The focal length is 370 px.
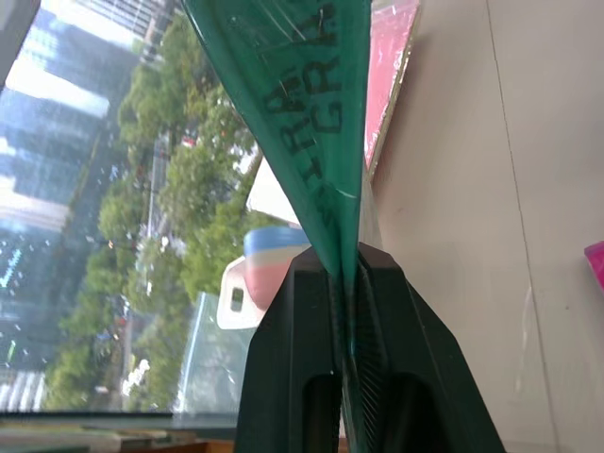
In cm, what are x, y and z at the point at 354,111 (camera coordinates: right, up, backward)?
(1.1, 2.6, -8.2)

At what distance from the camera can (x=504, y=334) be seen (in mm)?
308

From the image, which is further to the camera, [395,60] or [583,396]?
[395,60]

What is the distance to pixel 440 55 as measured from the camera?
459 mm

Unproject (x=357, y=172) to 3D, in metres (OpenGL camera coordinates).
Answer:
(0.011, 0.012, -0.078)

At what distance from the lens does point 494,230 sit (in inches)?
13.39

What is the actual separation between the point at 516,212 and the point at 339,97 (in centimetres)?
30.4

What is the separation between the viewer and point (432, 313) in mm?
68

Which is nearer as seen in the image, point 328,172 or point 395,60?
point 328,172

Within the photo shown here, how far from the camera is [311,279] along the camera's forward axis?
0.236 ft

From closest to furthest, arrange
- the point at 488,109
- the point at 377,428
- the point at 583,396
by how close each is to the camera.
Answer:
the point at 377,428, the point at 583,396, the point at 488,109

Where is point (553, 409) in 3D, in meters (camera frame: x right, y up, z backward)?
(0.180, -0.130, -0.264)

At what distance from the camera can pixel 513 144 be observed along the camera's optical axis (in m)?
0.347

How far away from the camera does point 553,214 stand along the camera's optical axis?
0.300m

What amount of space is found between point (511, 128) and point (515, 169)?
0.044 m

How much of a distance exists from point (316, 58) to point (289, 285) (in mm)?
51

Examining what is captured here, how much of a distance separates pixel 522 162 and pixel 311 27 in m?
0.319

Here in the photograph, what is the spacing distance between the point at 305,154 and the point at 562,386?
0.957 ft

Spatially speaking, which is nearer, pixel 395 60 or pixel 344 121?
pixel 344 121

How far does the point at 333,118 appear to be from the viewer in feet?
0.268

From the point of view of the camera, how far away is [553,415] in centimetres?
26.3

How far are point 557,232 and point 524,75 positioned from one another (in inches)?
6.55

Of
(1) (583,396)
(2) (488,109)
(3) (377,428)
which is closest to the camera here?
(3) (377,428)
